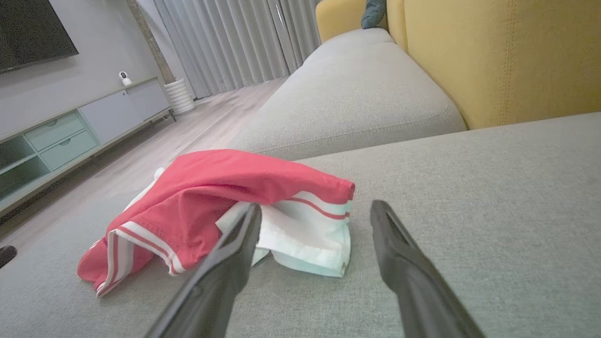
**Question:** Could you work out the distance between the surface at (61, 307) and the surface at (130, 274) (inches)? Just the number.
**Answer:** 3

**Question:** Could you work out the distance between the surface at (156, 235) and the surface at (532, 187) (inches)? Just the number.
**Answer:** 13

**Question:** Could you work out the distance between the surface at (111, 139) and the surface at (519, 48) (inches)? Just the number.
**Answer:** 108

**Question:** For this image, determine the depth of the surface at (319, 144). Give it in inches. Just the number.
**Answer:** 23

